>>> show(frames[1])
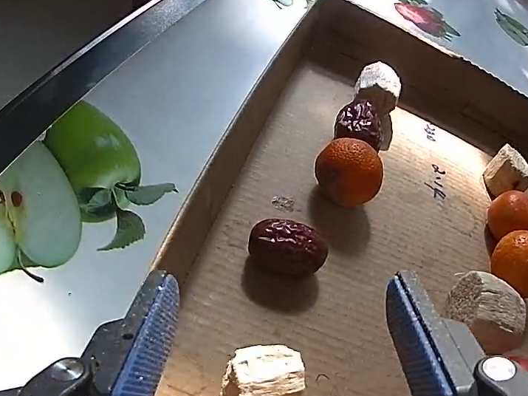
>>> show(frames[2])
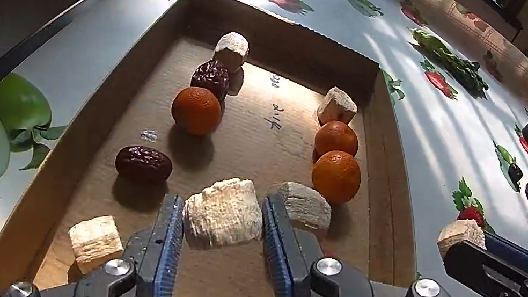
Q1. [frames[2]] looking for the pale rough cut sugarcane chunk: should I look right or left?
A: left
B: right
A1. A

